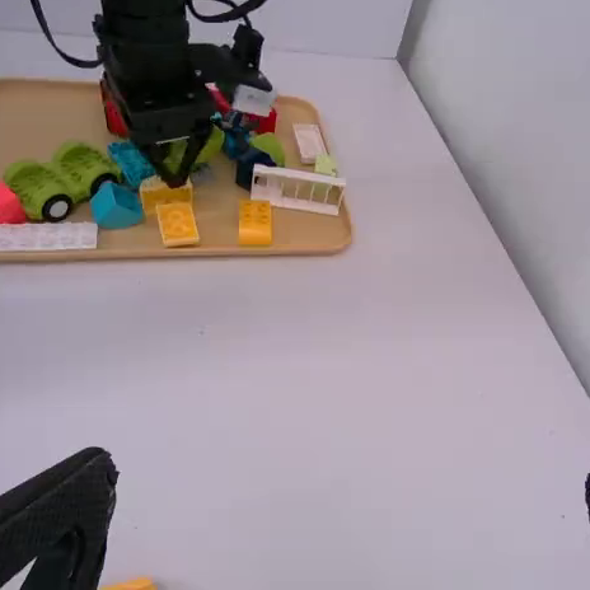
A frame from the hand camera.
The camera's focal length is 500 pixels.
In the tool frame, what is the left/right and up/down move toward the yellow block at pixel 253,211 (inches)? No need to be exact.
left: 4, down: 3
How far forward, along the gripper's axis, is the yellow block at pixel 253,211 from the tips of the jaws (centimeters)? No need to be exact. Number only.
41
